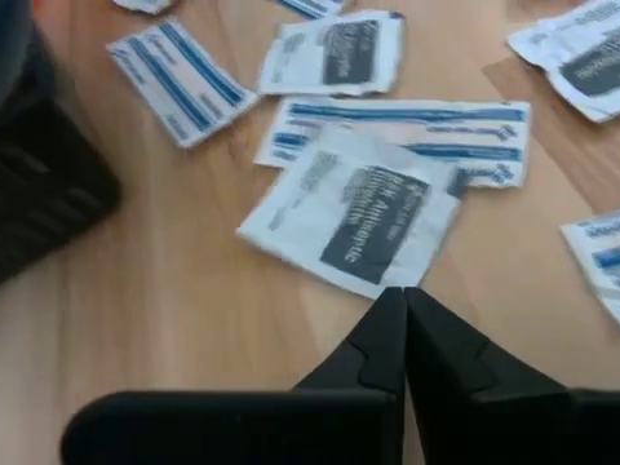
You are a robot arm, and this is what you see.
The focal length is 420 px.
The end effector reaches the blue-striped strip at <395, 129> with its fingertips after moving 0.000 meters to the left, 0.040 meters up and 0.056 meters forward.
The dark label at <363, 222> is located 0.035 meters from the end effector's fingertips.
